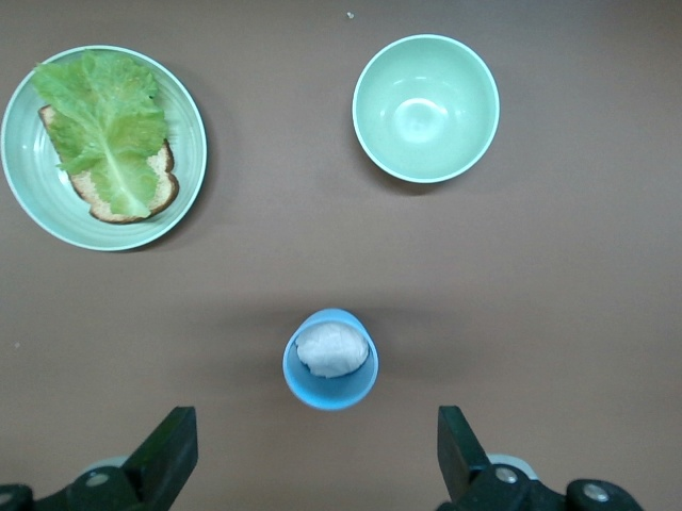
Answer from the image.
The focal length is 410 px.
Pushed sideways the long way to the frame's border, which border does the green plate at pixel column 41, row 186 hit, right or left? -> right
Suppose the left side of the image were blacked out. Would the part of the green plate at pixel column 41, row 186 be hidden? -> yes
